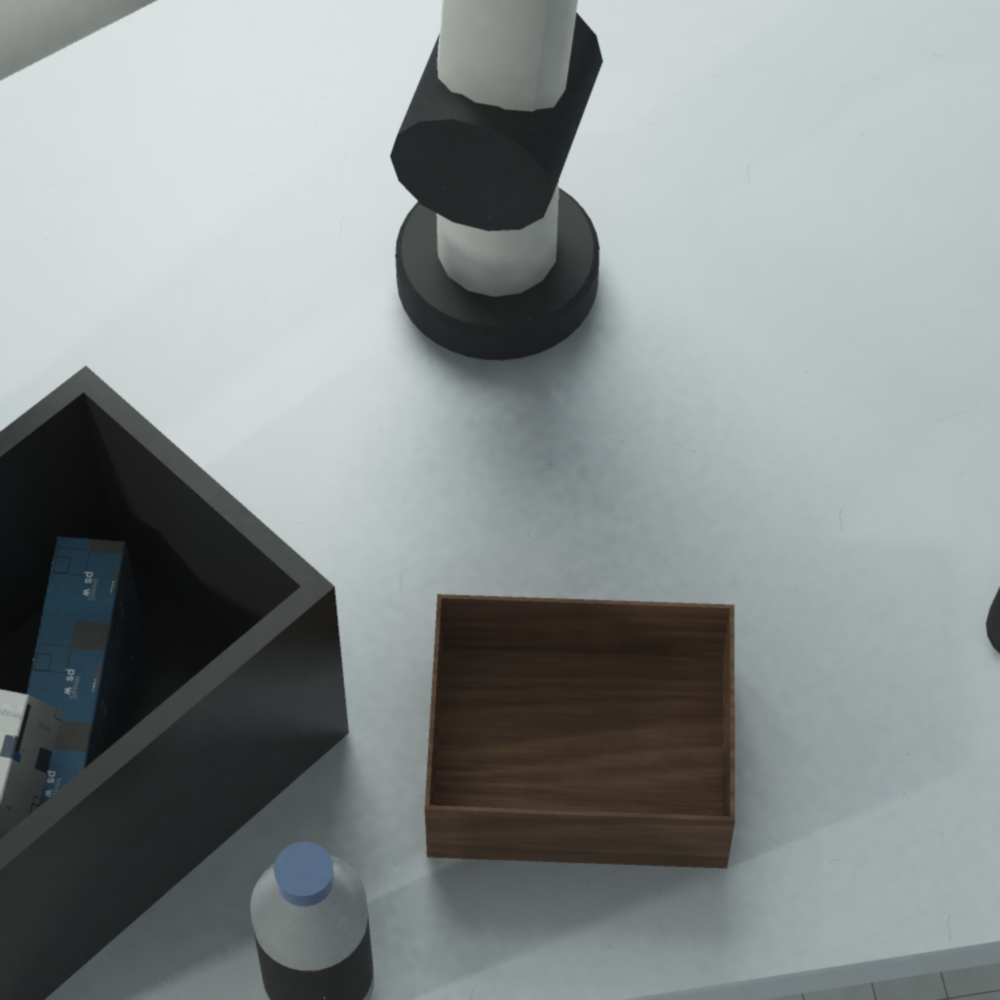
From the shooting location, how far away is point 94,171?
72.90 inches

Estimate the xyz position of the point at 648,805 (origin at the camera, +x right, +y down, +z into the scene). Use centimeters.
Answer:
(8.4, 17.4, 160.9)

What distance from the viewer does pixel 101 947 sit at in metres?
1.564

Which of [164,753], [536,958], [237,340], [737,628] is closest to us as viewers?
[164,753]

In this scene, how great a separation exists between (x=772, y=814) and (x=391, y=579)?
0.268 meters

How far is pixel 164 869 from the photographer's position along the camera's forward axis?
5.121ft

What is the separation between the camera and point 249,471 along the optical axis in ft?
5.677

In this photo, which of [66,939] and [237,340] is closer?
[66,939]

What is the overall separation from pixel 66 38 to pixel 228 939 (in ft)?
1.641

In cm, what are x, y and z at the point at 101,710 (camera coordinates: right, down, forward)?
(-22.0, 11.6, 156.5)

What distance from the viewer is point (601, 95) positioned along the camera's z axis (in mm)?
1886

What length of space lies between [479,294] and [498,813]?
1.206ft

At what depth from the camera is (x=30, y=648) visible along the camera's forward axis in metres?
1.662

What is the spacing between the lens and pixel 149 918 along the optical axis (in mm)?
1576

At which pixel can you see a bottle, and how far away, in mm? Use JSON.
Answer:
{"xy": [312, 928], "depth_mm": 1443}

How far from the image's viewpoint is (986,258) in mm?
1816

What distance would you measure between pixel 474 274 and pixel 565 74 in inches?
6.78
